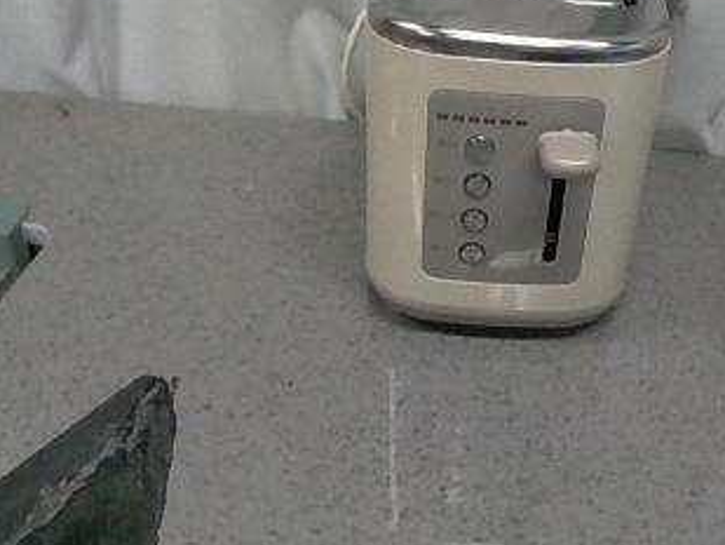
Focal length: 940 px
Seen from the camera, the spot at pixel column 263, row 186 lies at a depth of 26.3 inches.
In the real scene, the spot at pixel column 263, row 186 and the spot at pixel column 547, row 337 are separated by 9.6 inches, point to point.
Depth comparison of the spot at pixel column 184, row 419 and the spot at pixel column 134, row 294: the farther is the spot at pixel column 134, row 294.
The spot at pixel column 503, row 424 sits 18.5 inches from the camera.
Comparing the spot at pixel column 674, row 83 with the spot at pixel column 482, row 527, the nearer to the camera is the spot at pixel column 482, row 527.
